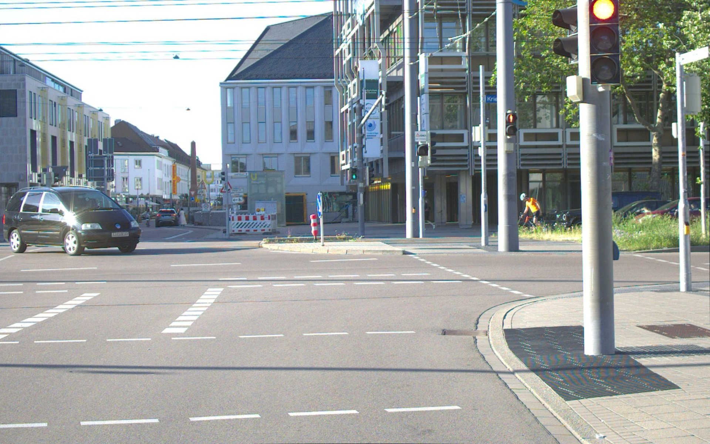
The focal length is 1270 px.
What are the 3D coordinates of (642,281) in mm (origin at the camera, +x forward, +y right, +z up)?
(22228, 5094, -1114)

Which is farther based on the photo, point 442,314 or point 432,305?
point 432,305

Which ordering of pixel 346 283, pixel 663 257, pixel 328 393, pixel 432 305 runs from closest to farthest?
pixel 328 393, pixel 432 305, pixel 346 283, pixel 663 257

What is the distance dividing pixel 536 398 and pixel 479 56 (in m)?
57.4

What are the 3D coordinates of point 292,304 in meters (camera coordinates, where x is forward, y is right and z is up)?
(17.85, -0.85, -1.22)

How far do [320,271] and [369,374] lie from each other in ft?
44.8

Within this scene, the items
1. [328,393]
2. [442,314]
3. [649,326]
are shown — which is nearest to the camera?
[328,393]

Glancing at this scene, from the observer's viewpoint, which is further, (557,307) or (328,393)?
(557,307)

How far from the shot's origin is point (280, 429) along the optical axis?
27.4ft

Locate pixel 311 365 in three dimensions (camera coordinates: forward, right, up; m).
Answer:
(11.44, -0.37, -1.32)

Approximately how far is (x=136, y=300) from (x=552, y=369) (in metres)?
9.10

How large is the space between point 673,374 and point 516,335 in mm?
3499

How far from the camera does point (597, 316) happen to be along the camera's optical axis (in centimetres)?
1548

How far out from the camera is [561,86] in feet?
201

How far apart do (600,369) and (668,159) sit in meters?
53.8

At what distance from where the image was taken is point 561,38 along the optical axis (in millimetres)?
57776

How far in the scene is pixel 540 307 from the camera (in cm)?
1706

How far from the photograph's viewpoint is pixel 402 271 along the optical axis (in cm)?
2435

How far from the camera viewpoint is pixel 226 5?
113ft

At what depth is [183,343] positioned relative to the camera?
13.0 metres

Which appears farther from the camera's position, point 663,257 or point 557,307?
point 663,257

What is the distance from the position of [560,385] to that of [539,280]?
12.2 meters

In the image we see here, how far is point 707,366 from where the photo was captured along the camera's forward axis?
10.9 metres
